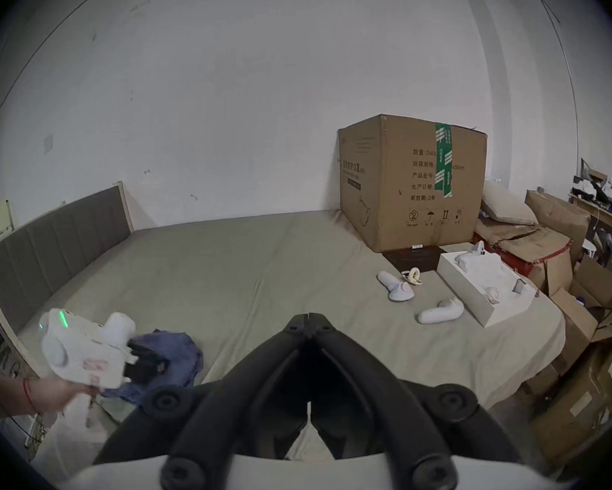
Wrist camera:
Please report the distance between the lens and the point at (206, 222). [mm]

1205 millimeters

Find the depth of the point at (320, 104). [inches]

40.2 inches

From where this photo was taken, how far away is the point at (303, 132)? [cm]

109.2 centimeters

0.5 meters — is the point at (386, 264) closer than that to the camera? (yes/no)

no

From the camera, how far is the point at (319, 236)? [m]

0.920 meters

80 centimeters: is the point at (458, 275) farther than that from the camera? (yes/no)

no

